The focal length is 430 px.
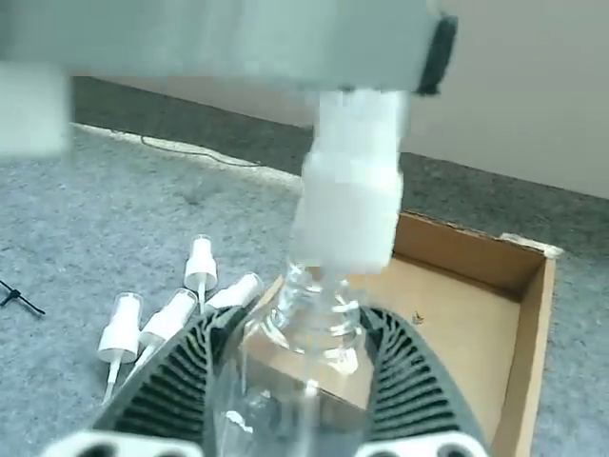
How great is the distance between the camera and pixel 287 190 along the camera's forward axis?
1.359 ft

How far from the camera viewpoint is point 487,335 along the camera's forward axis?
11.21 inches

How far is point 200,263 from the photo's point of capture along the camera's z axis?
308mm

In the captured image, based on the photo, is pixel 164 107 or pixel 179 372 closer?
pixel 179 372

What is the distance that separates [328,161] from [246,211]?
0.305 m

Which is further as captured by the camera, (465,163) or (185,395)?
(465,163)

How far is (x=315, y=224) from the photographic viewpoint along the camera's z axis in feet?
0.309

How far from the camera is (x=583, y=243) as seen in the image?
35.8 centimetres

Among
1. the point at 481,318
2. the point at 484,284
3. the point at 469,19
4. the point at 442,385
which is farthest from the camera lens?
the point at 469,19

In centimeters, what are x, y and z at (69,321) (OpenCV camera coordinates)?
(-16.7, 6.3, 29.3)

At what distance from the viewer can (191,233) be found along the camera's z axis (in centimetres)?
36.4

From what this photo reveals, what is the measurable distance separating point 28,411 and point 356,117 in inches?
10.45

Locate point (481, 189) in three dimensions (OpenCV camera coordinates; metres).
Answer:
(0.162, -0.038, 0.416)

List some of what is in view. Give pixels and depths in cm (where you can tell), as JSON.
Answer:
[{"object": "clear bottle", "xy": [306, 328]}, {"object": "cardboard box", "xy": [456, 249], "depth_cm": 31.7}]

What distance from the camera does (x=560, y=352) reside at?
0.277 m

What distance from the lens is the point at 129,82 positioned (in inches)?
23.75

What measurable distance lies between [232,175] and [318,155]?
35.4cm

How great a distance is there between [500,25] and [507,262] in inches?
8.15
